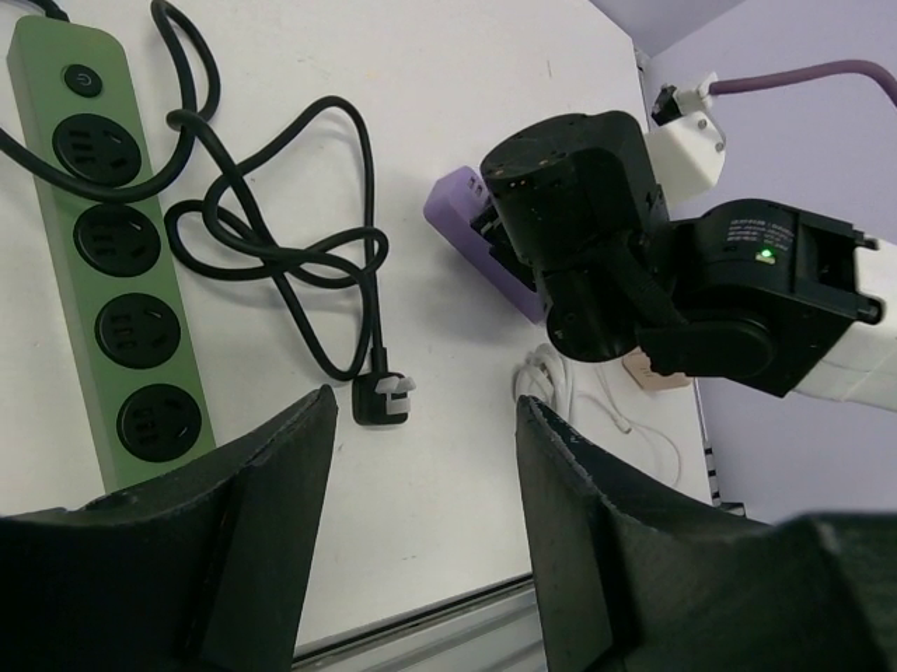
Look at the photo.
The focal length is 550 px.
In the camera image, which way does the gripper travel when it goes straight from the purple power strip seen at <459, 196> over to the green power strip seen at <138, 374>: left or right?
left
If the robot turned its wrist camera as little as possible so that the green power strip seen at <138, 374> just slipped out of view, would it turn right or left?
right
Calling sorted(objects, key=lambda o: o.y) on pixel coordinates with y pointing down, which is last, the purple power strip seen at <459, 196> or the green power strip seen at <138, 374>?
the green power strip
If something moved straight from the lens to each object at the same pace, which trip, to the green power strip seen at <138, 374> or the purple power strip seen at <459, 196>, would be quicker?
the green power strip
